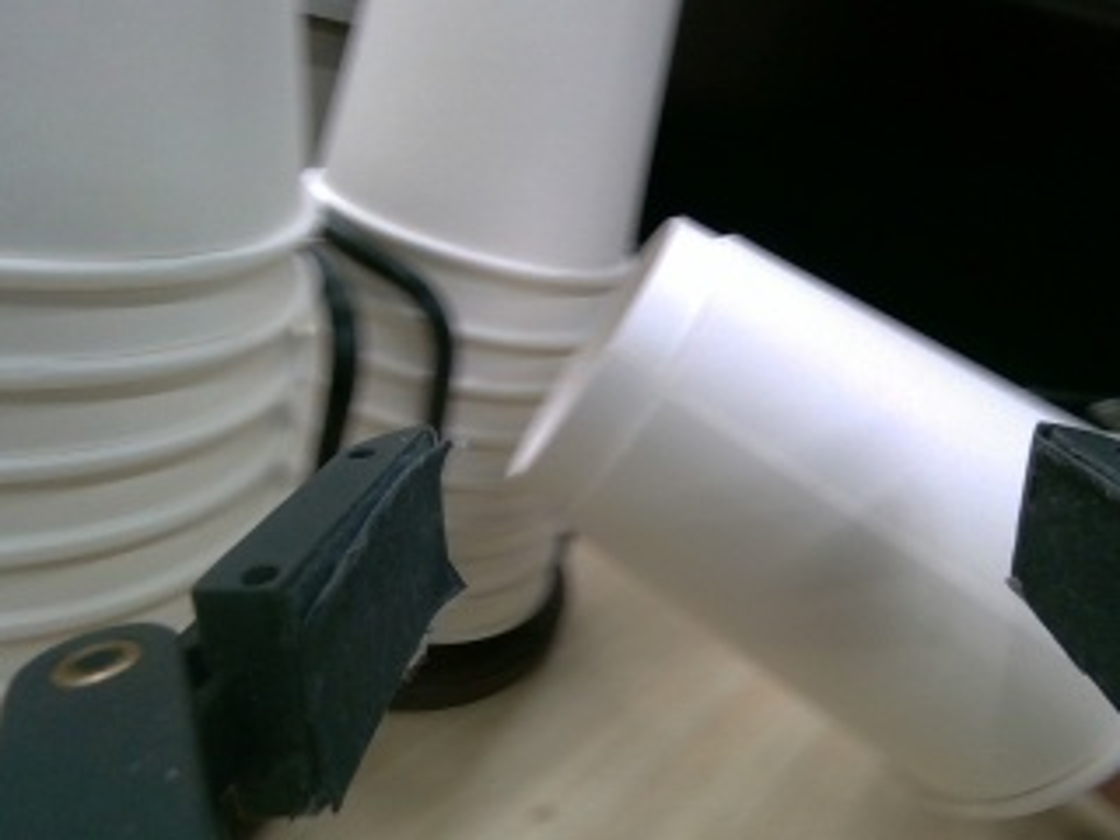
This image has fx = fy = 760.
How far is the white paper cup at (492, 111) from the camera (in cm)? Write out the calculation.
Real span ≈ 7.5 cm
Edge pixels: (342, 82), (648, 141)
Span in the image = √((648 − 342)² + (141 − 82)²) = 312 px
Depth = focal length × real span / span in the image = 760 × 7.5 / 312 = 18.3 cm
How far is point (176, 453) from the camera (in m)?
0.120
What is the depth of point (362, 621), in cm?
7.6
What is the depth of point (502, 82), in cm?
16.7
